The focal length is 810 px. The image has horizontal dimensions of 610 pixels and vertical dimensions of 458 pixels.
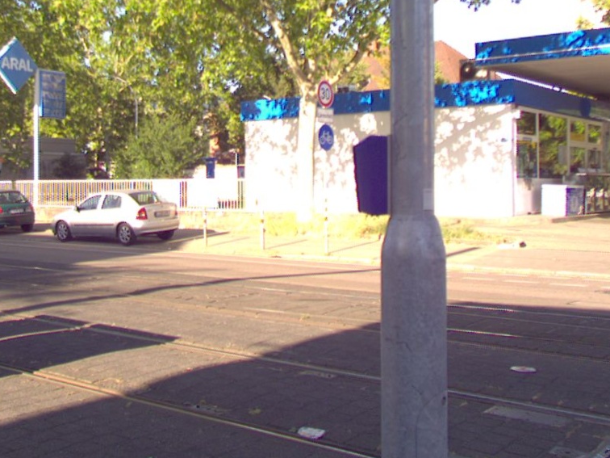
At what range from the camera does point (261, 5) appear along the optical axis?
22268mm

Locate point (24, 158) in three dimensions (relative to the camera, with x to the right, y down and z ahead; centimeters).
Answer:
(-1916, -461, 5293)

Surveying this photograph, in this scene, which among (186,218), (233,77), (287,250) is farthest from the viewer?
(233,77)

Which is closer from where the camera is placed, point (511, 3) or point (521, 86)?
point (511, 3)

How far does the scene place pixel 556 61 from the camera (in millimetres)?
23640

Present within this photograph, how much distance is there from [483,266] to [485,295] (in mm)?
5518

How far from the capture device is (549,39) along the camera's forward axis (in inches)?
892

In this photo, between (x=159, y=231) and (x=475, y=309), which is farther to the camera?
(x=159, y=231)

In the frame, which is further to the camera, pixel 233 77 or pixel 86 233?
pixel 233 77

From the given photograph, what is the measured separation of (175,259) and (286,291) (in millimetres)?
6402

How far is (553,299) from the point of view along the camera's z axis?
10181mm

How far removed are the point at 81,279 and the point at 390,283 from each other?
450 centimetres

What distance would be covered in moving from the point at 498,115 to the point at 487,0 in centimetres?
394

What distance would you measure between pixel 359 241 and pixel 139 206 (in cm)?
580

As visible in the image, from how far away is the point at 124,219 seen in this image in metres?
20.9

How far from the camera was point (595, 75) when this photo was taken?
87.4 ft

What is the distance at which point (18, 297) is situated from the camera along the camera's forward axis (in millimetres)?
9402

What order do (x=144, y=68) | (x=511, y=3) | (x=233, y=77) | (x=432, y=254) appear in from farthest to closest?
(x=233, y=77), (x=144, y=68), (x=511, y=3), (x=432, y=254)

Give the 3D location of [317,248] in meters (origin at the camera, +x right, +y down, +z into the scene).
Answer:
(0.25, 0.43, 19.17)

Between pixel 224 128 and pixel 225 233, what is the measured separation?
40134mm

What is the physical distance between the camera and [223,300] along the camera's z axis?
9461 millimetres

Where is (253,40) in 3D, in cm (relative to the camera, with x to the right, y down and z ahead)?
(-156, -553, 2403)

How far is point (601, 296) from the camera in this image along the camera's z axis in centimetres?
1090
